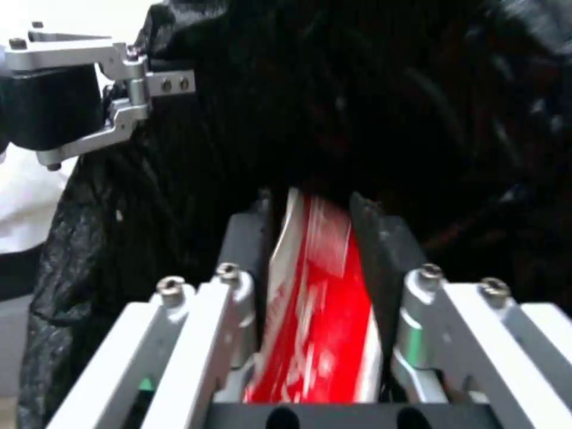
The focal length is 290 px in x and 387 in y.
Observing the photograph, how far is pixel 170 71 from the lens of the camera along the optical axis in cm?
19.9

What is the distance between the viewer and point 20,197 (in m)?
0.431

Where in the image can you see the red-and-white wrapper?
(315,309)

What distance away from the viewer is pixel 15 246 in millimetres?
460

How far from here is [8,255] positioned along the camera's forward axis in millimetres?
478

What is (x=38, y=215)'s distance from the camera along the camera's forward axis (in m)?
0.451

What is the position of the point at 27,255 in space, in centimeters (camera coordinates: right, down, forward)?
(-44.0, 5.1, 48.6)

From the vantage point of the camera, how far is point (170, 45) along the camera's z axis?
7.58 inches

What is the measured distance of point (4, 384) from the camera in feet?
1.903

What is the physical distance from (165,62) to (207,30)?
3.5cm

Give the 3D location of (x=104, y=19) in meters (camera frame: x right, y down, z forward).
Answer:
(-0.263, -0.212, 0.412)

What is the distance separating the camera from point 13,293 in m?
0.510
